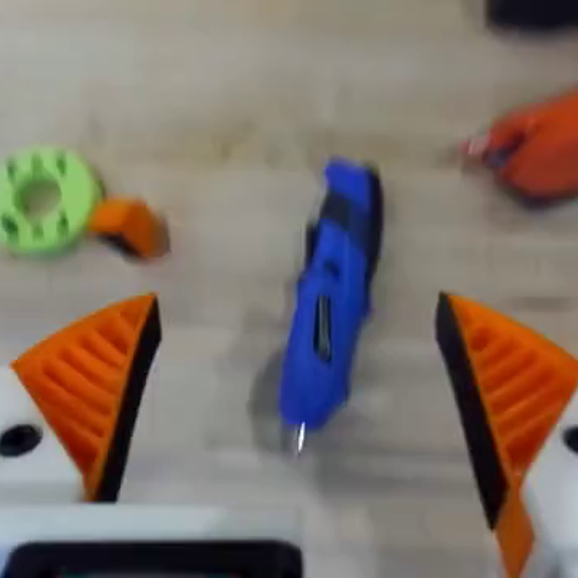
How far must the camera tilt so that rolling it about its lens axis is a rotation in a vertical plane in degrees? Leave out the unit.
78
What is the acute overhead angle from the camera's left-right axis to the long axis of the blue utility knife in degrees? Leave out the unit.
80
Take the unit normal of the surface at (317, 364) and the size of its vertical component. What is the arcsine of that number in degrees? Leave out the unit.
87
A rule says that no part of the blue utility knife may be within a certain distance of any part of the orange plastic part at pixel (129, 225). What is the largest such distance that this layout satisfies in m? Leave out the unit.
0.110
